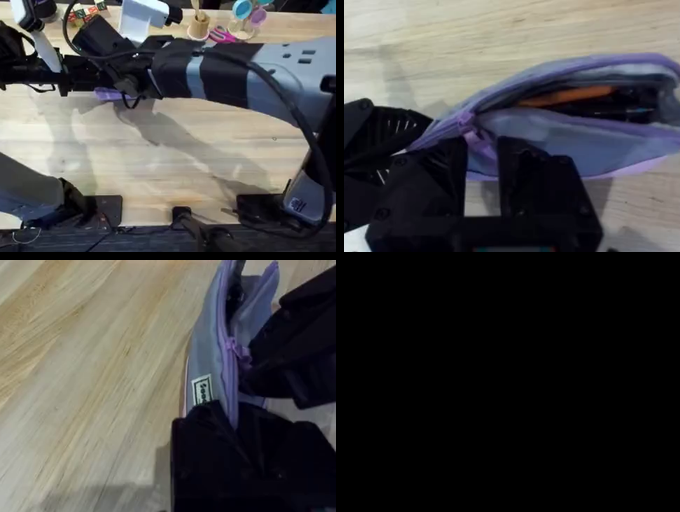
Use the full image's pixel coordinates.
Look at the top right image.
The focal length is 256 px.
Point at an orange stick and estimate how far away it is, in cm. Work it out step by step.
Location: (568, 94)
Endpoints: (518, 105), (615, 87)
Apparent span = sqrt((615 - 518)**2 + (105 - 87)**2) = 99 px
Real span ~ 7.6 cm
Depth = focal length * real span / apparent span = 256 * 7.6 / 99 = 19.7 cm
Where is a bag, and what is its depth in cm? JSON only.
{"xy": [582, 133], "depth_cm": 18.7}
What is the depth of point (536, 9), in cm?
26.1
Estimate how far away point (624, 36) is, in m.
0.232
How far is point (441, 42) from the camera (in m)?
0.299
